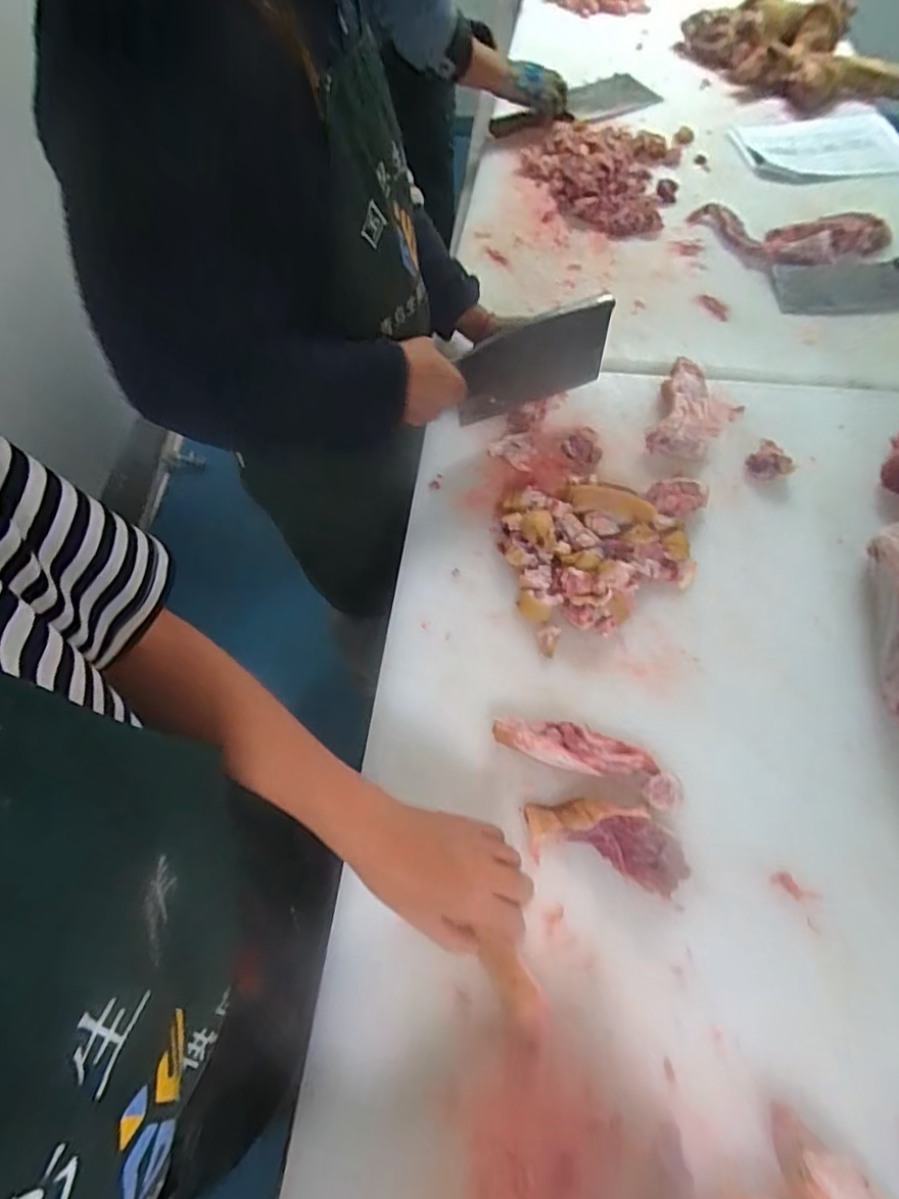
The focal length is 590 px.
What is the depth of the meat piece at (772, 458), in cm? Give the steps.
Edge pixels: (759, 445), (789, 474)
Real span ~ 5.3 cm
Apparent span = sqrt((789 - 759)**2 + (474 - 445)**2) = 42 px
Distance from the camera = focal length * real span / apparent span = 590 * 5.3 / 42 = 74.5 cm
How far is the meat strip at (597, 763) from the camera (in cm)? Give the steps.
Edge pixels: (495, 721), (680, 795)
Real span ~ 19.4 cm
Apparent span = sqrt((680 - 495)**2 + (795 - 721)**2) = 199 px
Distance from the camera = focal length * real span / apparent span = 590 * 19.4 / 199 = 57.5 cm
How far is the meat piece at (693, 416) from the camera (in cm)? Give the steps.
Edge pixels: (704, 375), (646, 450)
Real span ~ 12.6 cm
Apparent span = sqrt((704 - 646)**2 + (450 - 375)**2) = 95 px
Distance from the camera = focal length * real span / apparent span = 590 * 12.6 / 95 = 78.3 cm
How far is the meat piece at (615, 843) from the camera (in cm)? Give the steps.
Edge pixels: (522, 813), (686, 862)
Real span ~ 15.7 cm
Apparent span = sqrt((686 - 522)**2 + (862 - 813)**2) = 171 px
Distance from the camera = focal length * real span / apparent span = 590 * 15.7 / 171 = 54.2 cm
